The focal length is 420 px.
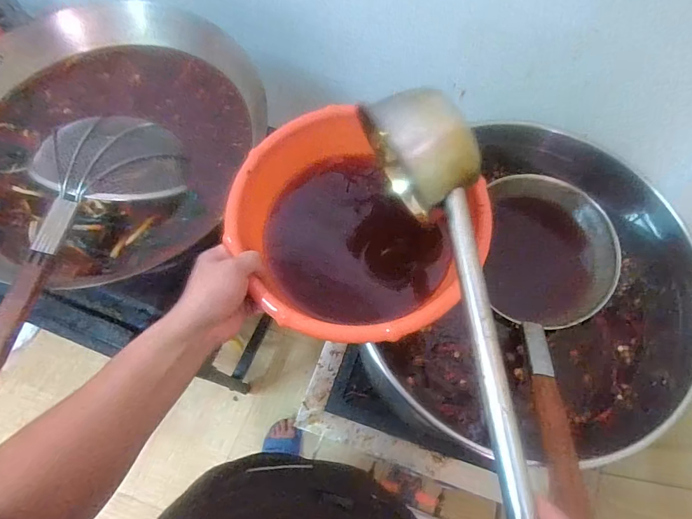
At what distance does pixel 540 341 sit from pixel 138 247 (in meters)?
0.712

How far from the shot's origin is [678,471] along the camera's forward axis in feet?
3.345

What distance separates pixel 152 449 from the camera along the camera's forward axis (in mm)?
1408

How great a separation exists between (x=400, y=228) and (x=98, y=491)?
44.3 centimetres

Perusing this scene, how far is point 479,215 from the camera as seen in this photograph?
490 mm

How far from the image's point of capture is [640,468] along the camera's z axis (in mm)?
1140

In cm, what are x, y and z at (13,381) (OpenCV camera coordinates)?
(-112.4, 41.4, 153.5)

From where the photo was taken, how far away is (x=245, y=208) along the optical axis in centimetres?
54.7

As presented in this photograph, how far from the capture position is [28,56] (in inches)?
33.42

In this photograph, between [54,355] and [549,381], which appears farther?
[54,355]

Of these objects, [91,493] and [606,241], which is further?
[606,241]

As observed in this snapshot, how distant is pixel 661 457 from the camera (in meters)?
1.098

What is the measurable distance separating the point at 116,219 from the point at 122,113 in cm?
21.3

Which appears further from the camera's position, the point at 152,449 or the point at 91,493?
the point at 152,449

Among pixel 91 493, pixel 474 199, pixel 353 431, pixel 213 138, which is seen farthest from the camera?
pixel 353 431

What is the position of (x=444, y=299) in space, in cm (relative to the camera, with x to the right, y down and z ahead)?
(11.1, 4.5, 46.6)

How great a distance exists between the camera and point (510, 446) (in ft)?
1.118

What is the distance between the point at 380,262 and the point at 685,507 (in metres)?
1.018

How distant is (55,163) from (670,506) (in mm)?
1520

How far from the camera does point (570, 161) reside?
0.745m

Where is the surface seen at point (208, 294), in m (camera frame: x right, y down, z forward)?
(-0.135, 0.034, 0.431)

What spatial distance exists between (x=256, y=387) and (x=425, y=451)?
708 mm

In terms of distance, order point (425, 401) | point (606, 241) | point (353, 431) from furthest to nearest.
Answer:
point (353, 431)
point (606, 241)
point (425, 401)
